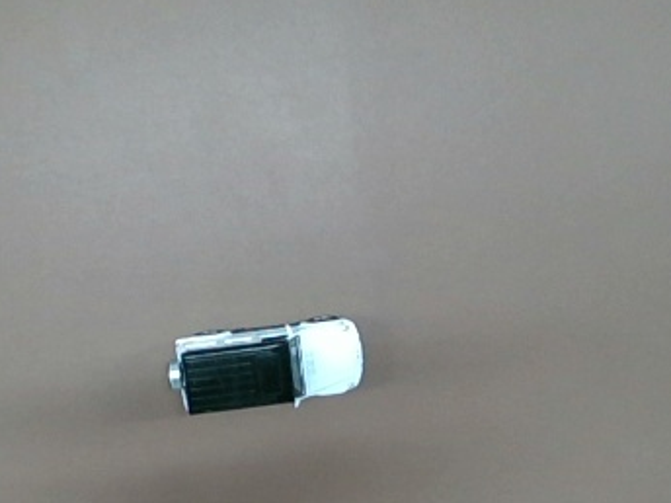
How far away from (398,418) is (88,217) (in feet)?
0.859

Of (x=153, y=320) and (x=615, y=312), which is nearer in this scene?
(x=153, y=320)

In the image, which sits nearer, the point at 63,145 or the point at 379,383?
the point at 63,145

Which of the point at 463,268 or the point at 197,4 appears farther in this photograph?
the point at 463,268

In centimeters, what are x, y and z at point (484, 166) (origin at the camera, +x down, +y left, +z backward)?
(-5.7, -10.1, -54.5)

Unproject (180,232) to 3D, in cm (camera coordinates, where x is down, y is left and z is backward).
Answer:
(-1.3, 10.8, -52.0)

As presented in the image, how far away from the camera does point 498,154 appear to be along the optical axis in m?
0.546

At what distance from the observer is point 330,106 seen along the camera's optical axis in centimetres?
52.9

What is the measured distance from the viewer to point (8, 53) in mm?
498

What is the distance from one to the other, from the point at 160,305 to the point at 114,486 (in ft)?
0.453

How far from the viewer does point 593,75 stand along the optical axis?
21.73 inches

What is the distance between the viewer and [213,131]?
51.9 cm

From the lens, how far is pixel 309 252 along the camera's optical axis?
1.747 ft

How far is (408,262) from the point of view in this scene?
54.2 cm

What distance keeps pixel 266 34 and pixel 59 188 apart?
0.174 meters

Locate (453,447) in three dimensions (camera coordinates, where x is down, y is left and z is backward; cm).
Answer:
(14.3, -8.5, -55.3)

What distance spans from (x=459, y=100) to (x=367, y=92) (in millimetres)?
63

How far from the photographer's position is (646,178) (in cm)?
56.1

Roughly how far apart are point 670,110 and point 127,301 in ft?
1.299

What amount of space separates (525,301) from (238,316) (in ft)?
0.666

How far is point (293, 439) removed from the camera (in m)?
0.538
